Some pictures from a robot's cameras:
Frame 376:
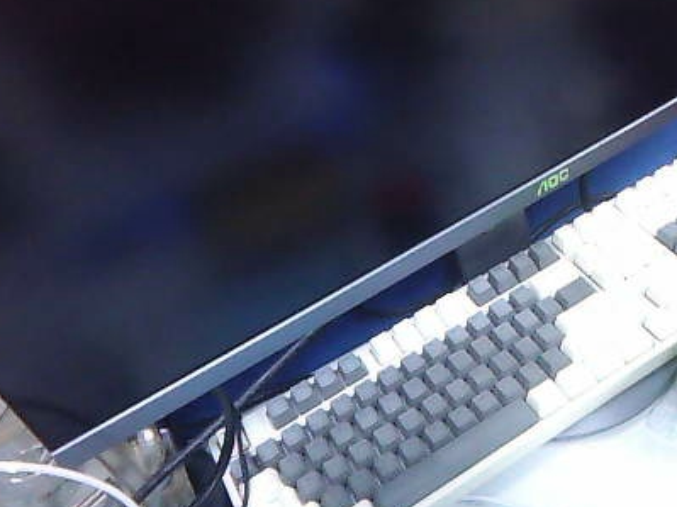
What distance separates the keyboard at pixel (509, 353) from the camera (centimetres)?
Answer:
53 centimetres
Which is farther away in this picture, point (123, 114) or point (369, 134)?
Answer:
point (369, 134)
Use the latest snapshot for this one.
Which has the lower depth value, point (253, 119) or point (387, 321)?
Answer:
point (253, 119)
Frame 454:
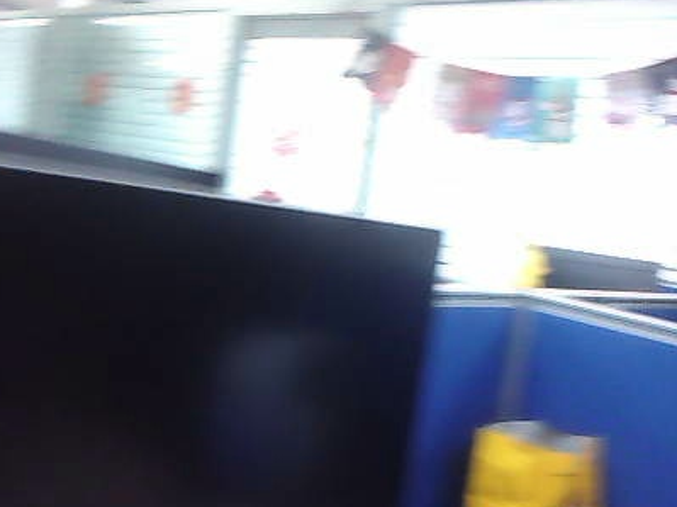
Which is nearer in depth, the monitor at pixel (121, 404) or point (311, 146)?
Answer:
the monitor at pixel (121, 404)
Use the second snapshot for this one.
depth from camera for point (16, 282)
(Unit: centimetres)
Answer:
36 centimetres
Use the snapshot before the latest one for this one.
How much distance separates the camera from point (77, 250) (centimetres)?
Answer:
35 centimetres
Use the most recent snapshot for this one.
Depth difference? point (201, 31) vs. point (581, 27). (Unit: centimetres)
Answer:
88 centimetres
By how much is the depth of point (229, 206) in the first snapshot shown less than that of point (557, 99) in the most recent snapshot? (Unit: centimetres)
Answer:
202 centimetres
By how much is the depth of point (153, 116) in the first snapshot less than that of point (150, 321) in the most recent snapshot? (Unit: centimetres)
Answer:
8 centimetres
